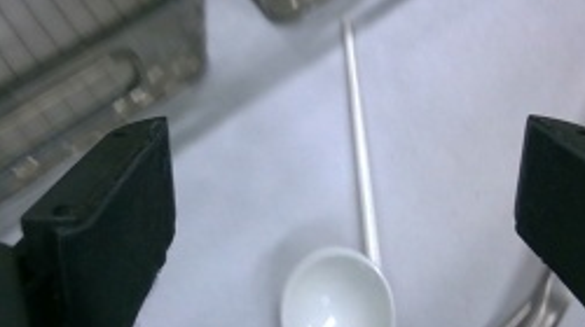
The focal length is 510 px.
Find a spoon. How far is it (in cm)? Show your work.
Location: (338, 311)
Edges: (281, 319), (394, 319)
Size in pixels = 394 − 281 = 113 px
Real size ≈ 4.4 cm
Depth = focal length × real size ÷ size in pixels = 510 × 4.4 ÷ 113 = 19.9 cm
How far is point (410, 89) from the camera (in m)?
0.241
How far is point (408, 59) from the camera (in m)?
0.246
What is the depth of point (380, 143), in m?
0.230
